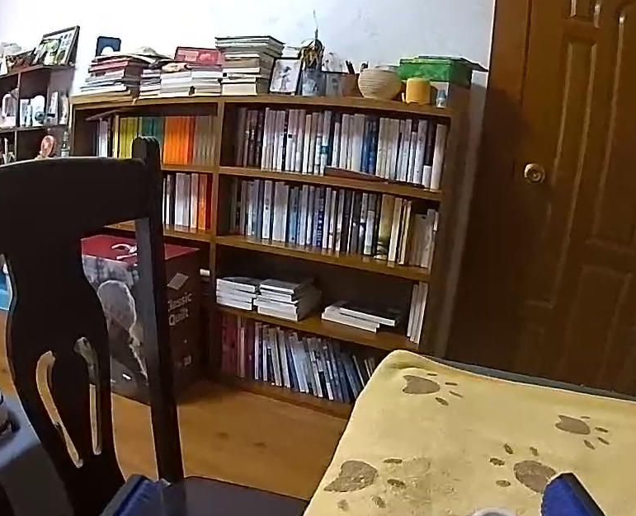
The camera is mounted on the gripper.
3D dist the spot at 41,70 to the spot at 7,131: 0.37 m
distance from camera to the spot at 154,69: 1.83 m
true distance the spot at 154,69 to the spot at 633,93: 1.73 m
